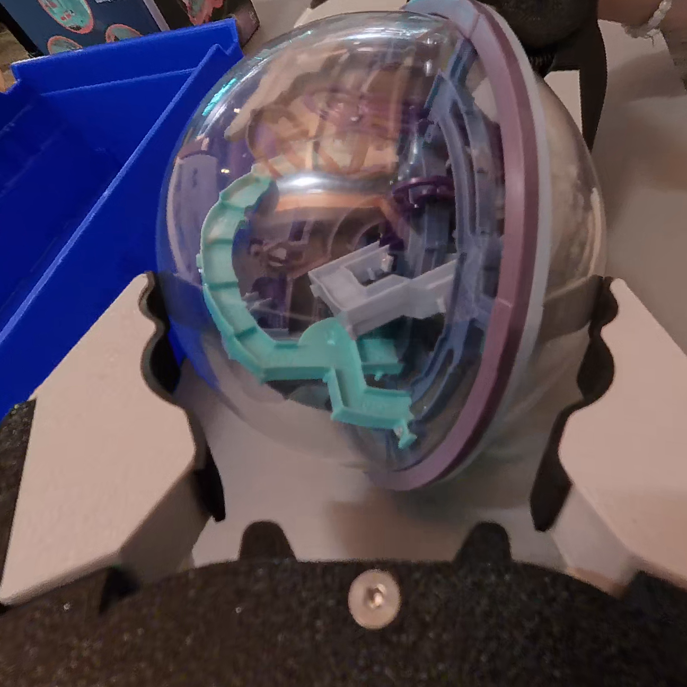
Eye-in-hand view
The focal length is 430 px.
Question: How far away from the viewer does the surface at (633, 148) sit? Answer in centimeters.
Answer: approximately 25.4 cm

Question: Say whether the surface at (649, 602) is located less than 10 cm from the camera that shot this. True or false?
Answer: true

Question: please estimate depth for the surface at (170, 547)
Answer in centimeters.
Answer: approximately 7.0 cm

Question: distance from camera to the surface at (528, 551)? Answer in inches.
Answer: approximately 6.8 in

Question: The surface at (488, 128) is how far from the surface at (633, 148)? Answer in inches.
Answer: approximately 9.3 in

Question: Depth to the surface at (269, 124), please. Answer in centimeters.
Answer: approximately 11.4 cm

